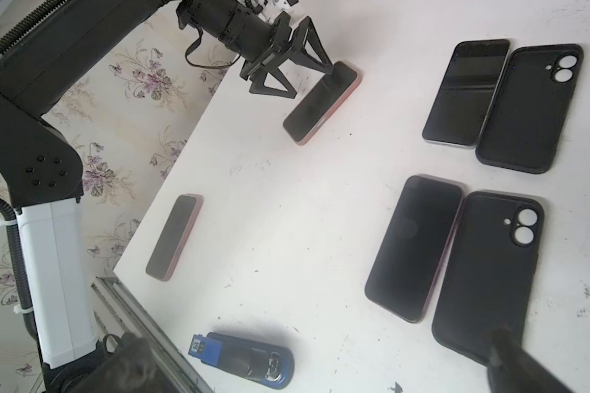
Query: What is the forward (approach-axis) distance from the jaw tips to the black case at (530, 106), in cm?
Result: 30.3
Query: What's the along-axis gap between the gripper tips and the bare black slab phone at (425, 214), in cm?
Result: 25.9
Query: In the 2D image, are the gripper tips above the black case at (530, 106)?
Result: no
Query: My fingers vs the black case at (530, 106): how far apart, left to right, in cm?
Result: 24.1 to the right
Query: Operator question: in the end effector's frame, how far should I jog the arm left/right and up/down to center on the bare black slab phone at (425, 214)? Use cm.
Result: 12.5 to the right, then 14.1 down
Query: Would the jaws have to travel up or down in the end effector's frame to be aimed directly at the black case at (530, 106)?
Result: down
